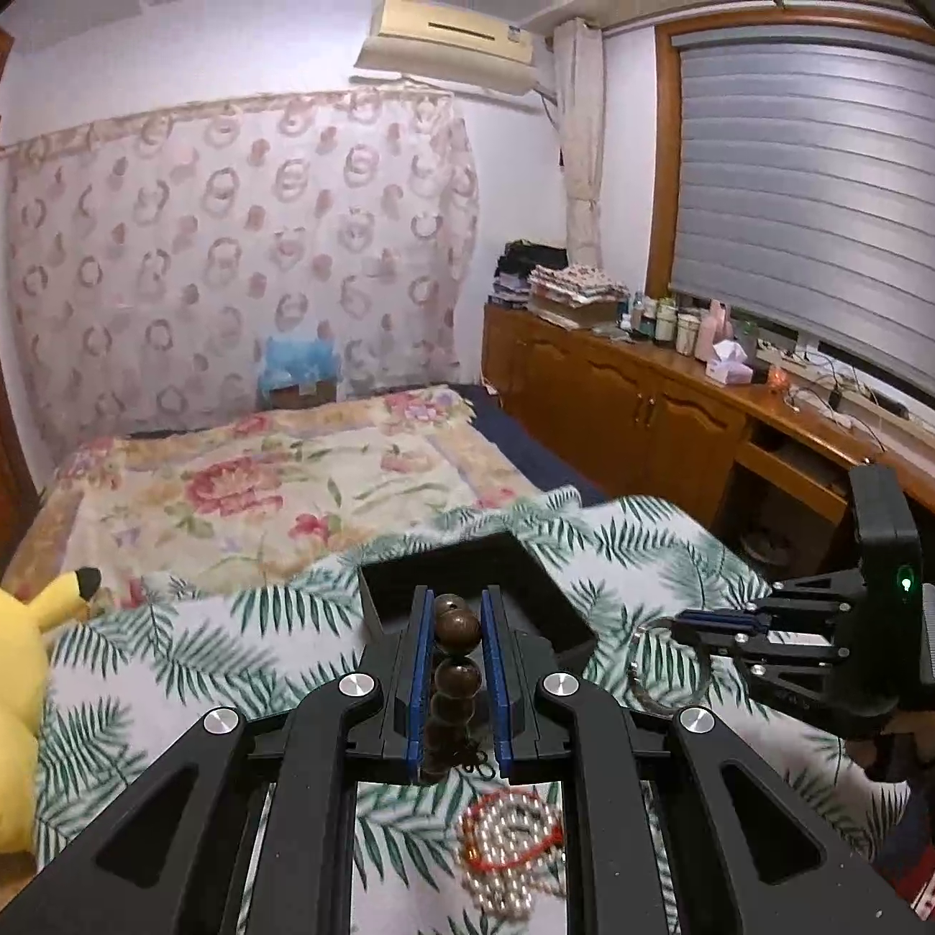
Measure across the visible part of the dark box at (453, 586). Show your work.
Actual size ≈ 15.6 cm
Opposite edges: (361, 570), (575, 609)
Apparent size = √((575 − 361)² + (609 − 570)²) = 218 px
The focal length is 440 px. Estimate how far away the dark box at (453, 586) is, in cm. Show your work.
Depth = focal length × actual size ÷ apparent size = 440 × 15.6 ÷ 218 = 31.5 cm
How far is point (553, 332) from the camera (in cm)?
179.4
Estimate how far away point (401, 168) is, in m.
1.647
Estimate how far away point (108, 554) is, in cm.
72.0
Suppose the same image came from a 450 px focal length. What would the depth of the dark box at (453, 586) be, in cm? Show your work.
Depth = focal length × actual size ÷ apparent size = 450 × 15.6 ÷ 218 = 32.2 cm
